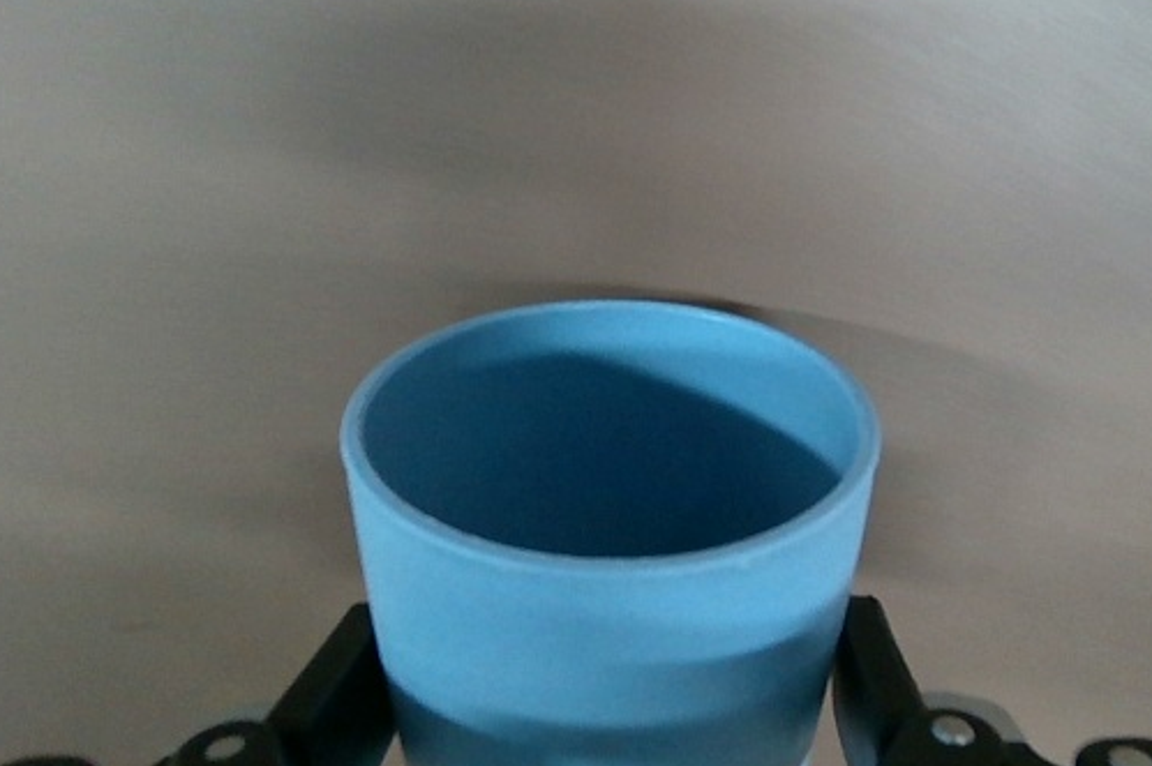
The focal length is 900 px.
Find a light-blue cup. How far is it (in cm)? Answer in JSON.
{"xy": [610, 497], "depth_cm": 17.2}
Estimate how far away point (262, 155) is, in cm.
17.1
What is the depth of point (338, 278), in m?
0.177
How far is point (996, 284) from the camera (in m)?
0.164
